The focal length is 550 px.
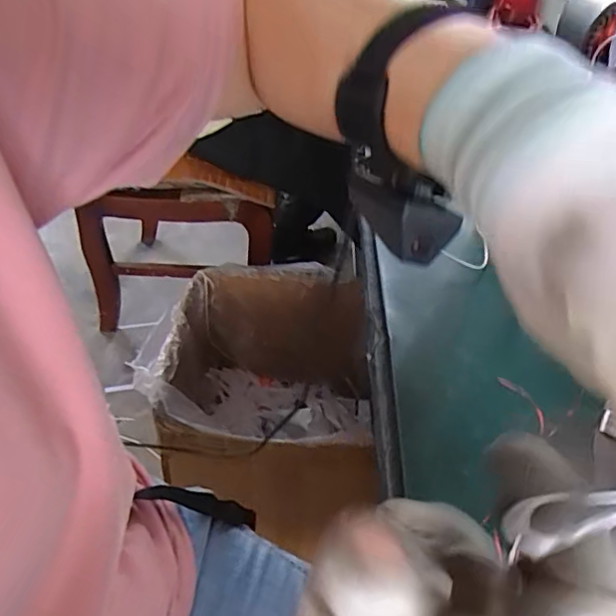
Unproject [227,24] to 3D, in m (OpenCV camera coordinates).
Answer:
(-0.041, -0.145, 0.282)

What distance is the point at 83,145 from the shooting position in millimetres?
271

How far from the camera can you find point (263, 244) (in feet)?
4.067

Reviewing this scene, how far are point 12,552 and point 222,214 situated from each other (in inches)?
40.16

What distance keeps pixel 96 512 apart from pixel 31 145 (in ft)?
0.620

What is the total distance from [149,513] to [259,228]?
0.835 meters

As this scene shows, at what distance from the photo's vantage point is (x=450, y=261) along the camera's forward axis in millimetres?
548

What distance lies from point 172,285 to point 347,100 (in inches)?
51.78

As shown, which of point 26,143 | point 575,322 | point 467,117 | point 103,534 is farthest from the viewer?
point 103,534

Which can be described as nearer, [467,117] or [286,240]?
[467,117]

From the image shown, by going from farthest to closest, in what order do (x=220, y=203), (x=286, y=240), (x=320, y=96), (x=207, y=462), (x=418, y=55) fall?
(x=286, y=240), (x=220, y=203), (x=207, y=462), (x=320, y=96), (x=418, y=55)

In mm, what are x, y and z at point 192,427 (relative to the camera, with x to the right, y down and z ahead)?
(-159, 164, 763)

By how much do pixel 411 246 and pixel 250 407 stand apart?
0.896 metres

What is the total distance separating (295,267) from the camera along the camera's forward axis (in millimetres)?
1004

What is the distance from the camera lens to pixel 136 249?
1808 millimetres

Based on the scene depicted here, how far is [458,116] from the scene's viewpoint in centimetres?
20.3

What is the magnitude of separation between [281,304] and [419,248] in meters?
0.792

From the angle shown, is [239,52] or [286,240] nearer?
[239,52]

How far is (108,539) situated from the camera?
1.030 feet

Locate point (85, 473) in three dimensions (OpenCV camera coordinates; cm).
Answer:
(-11.2, 8.3, 27.8)

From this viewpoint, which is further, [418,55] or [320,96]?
[320,96]

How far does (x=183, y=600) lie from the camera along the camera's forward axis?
444 mm

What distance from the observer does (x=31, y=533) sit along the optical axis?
246mm
